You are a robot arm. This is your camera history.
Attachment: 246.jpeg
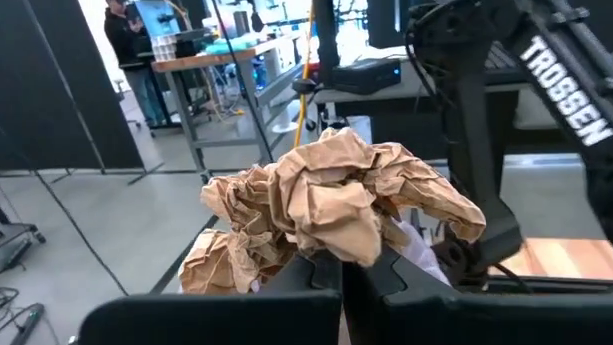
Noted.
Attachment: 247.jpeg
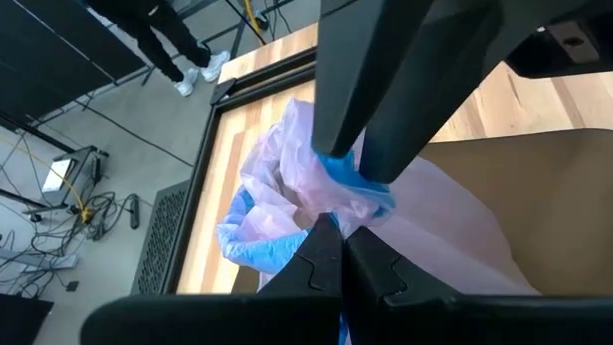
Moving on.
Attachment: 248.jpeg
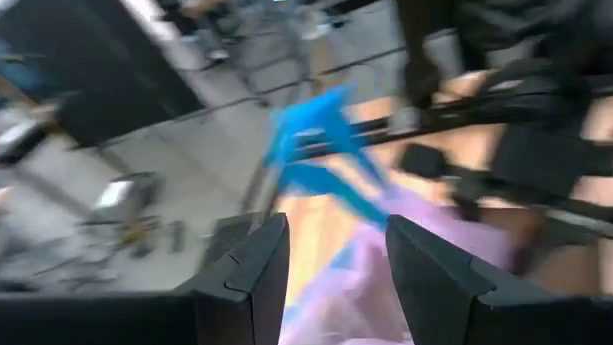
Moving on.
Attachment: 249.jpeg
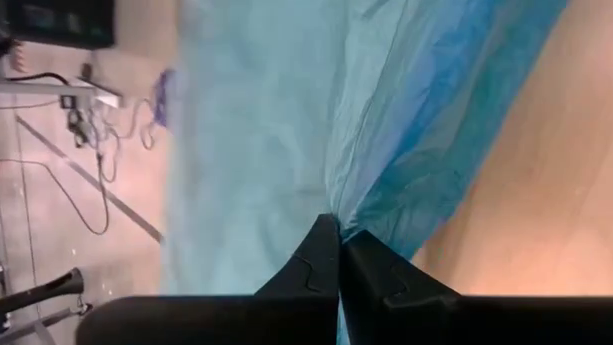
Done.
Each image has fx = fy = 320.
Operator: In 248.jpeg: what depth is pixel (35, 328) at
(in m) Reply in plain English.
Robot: That's 0.03 metres.
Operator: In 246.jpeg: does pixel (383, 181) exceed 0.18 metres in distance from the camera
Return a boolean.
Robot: False
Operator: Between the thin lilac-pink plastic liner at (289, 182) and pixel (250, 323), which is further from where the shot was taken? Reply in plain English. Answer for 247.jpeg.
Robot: The more distant is the thin lilac-pink plastic liner at (289, 182).
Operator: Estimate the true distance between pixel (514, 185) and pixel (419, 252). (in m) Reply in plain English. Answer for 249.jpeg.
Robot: roughly 0.05 metres
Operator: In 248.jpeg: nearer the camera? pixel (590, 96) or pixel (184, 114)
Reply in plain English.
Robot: Looks like pixel (590, 96).
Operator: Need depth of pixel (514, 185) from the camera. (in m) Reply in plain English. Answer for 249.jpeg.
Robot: It's about 0.13 metres away.
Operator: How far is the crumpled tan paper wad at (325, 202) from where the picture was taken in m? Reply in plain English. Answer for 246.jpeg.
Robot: About 0.08 metres.
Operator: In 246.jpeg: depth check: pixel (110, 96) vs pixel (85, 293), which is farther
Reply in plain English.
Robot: Pixel (110, 96) sits farther back.
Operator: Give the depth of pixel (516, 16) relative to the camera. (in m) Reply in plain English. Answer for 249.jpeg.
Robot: About 0.12 metres.
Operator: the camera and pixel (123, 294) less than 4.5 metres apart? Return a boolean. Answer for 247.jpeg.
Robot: True
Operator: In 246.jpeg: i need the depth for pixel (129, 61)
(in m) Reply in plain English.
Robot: The camera is 3.50 metres from pixel (129, 61).
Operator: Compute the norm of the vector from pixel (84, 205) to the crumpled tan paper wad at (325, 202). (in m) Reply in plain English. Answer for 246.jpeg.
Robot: ~3.34 metres
